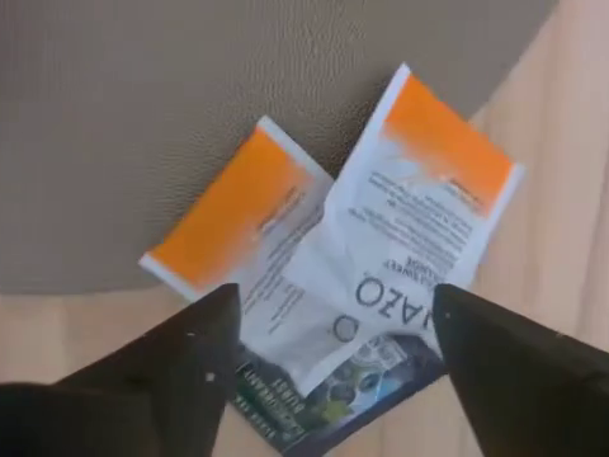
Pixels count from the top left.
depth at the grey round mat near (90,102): 12.5 cm
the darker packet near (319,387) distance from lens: 15.1 cm
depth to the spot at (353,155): 13.1 cm
